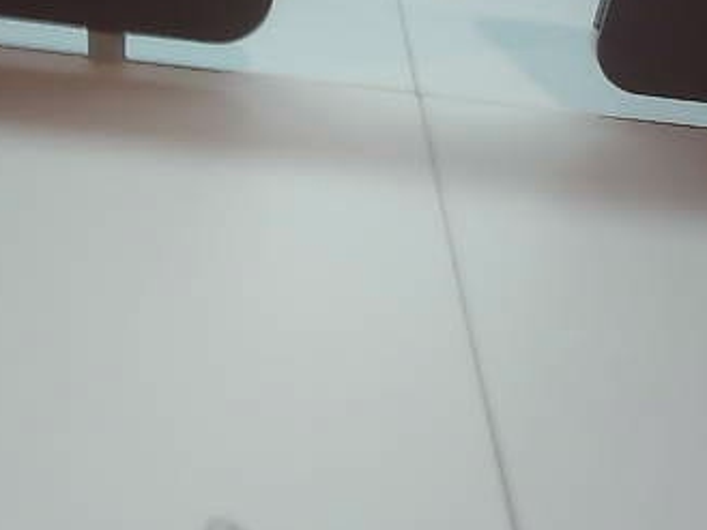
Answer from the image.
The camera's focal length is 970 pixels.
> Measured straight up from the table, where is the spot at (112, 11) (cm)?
It's 4.2 cm up.
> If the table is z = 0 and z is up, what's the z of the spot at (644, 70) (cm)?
It's 3.7 cm up.
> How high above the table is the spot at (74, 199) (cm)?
Its height is 0.0 cm.
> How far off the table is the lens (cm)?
It's 22.9 cm up.
